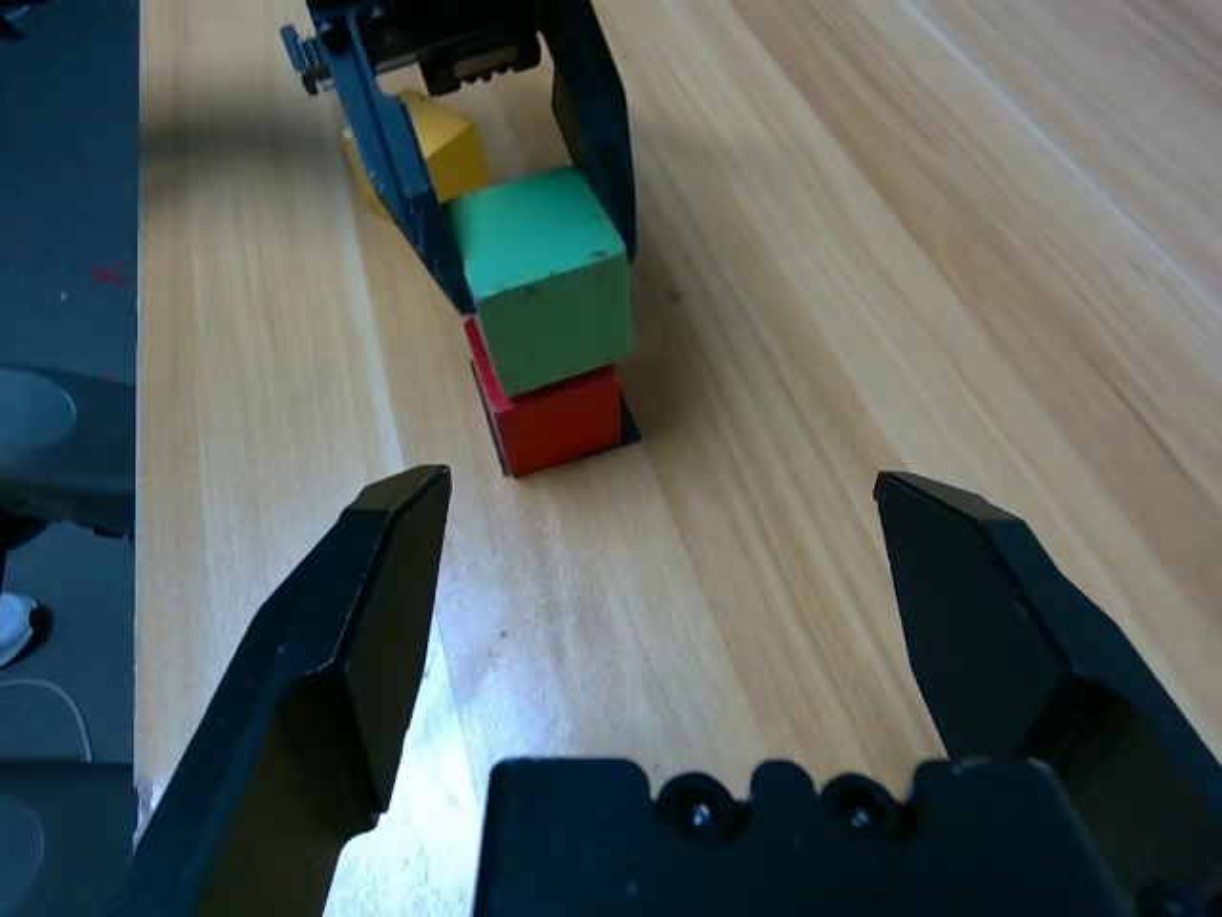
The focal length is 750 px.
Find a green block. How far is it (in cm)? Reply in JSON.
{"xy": [545, 258], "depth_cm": 19.6}
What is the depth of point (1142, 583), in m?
0.21
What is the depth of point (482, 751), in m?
0.20
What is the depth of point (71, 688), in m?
0.96
